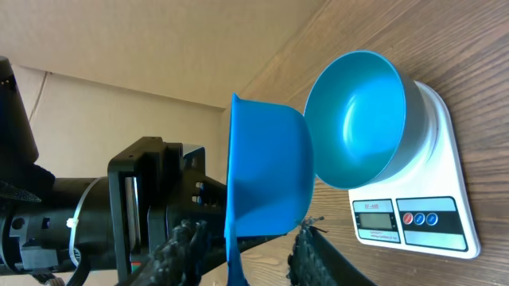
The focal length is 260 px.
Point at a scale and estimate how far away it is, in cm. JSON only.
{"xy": [410, 209], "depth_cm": 30.9}
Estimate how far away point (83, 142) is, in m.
0.80
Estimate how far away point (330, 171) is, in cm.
35.3
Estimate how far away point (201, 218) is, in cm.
13.9
